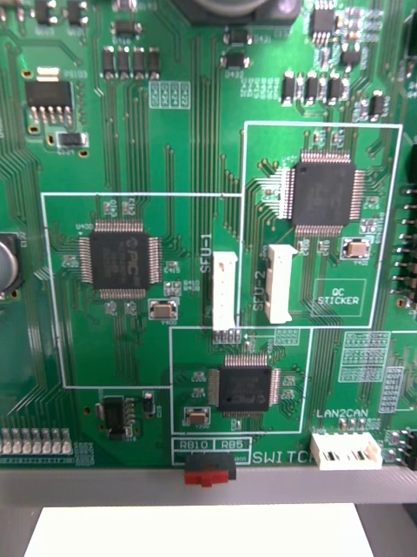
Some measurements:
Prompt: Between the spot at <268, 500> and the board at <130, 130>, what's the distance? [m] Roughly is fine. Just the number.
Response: 0.08

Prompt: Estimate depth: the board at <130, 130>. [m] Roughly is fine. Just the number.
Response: 0.05

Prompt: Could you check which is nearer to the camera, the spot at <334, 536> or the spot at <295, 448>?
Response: spot at <295, 448>

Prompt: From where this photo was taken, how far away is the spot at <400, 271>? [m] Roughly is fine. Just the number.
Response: 0.06

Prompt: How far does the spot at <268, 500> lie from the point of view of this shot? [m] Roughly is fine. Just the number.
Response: 0.07

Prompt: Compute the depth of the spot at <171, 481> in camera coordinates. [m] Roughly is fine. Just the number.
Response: 0.07

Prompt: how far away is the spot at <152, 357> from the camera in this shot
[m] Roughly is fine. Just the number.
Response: 0.06

